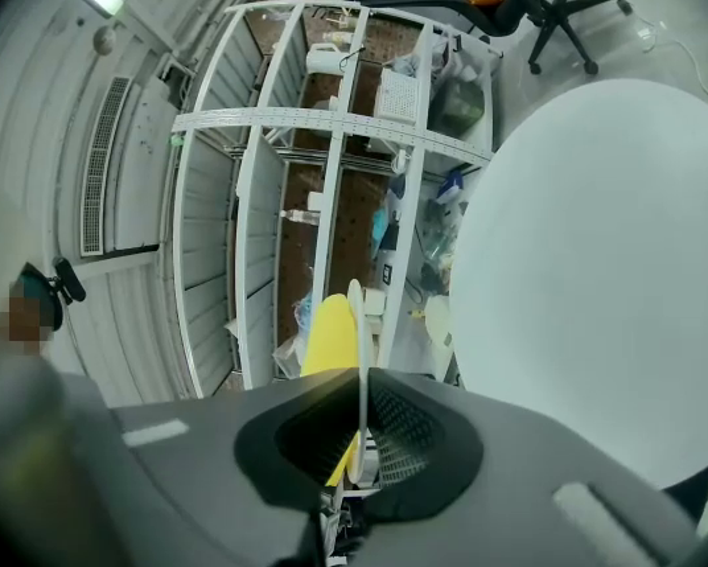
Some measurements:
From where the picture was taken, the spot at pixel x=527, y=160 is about 0.20 meters away.
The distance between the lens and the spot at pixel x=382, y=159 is 1.37 meters.
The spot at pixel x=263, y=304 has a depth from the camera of 1.38 meters.
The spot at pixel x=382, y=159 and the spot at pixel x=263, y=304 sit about 1.40 meters from each other.
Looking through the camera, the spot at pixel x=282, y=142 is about 1.28 meters away.
